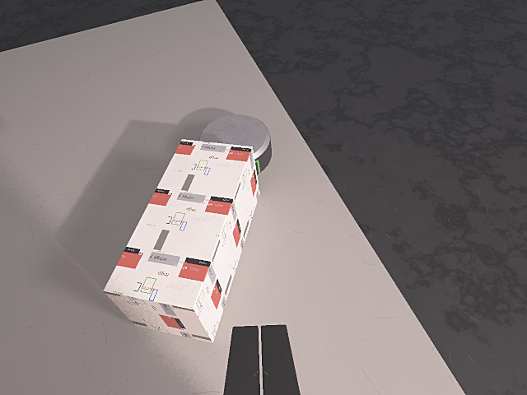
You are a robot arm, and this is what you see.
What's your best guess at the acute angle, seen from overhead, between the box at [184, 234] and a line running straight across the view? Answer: Approximately 76°.
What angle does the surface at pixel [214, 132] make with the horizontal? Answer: Approximately 0°.
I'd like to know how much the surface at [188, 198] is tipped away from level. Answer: Approximately 0°.
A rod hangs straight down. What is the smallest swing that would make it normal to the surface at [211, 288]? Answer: Approximately 90°.
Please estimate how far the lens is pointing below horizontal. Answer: Approximately 51°.
